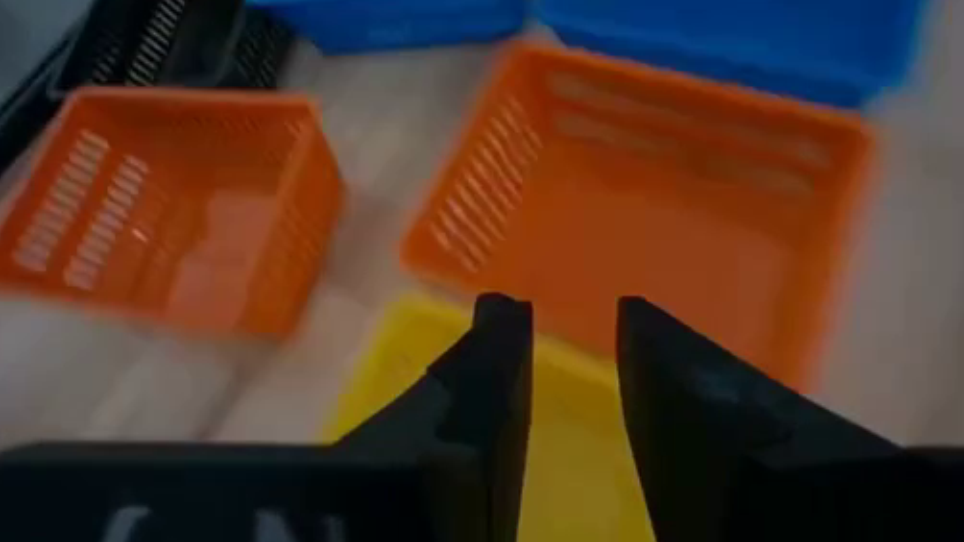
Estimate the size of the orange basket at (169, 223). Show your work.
Real size ≈ 15.2 cm
Edges: (36, 167), (328, 232)
Apparent size = sqrt((328 - 36)^2 + (232 - 167)^2) = 299 px
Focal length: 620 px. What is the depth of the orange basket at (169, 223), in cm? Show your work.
Depth = focal length * real size / apparent size = 620 * 15.2 / 299 = 31.5 cm
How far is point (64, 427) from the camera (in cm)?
29.5
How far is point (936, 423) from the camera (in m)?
0.23
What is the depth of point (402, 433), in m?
0.06
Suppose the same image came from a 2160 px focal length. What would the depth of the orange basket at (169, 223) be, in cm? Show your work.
Depth = focal length * real size / apparent size = 2160 * 15.2 / 299 = 109.8 cm
